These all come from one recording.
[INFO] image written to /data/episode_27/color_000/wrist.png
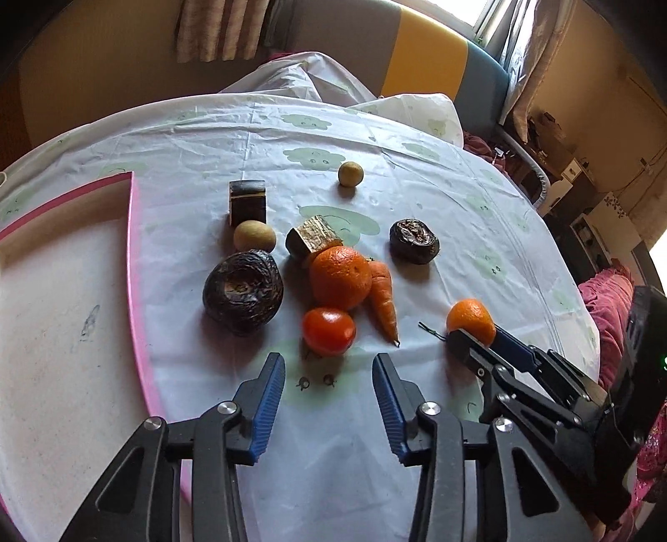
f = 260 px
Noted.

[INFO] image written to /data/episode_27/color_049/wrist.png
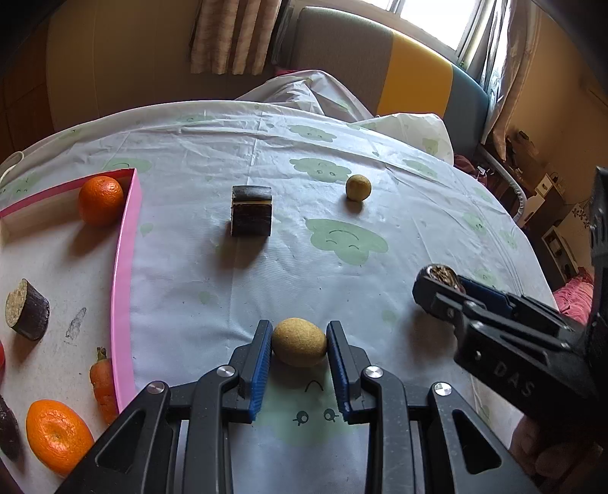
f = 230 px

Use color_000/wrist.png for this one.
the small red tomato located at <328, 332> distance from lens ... 5 inches
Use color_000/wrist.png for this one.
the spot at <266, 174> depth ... 9 inches
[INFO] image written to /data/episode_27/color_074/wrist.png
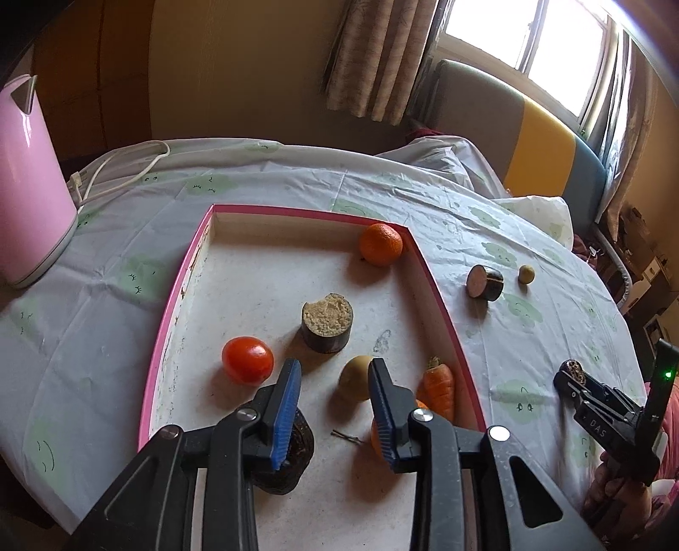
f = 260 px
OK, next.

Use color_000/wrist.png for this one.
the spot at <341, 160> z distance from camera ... 10 inches
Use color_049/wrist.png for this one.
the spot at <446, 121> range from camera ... 33 inches
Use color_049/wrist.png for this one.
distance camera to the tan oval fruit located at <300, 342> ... 4 inches
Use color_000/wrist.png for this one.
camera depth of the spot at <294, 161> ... 9 inches
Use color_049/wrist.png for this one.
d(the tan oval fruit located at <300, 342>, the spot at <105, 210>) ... 6 inches
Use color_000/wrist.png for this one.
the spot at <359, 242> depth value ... 8 inches
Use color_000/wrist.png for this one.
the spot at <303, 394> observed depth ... 5 inches
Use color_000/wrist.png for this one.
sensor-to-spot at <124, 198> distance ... 6 inches
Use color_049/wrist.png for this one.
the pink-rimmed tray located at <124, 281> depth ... 4 inches
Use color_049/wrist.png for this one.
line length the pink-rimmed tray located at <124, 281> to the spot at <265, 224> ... 4 inches
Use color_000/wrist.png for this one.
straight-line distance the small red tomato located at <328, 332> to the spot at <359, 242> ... 4 inches
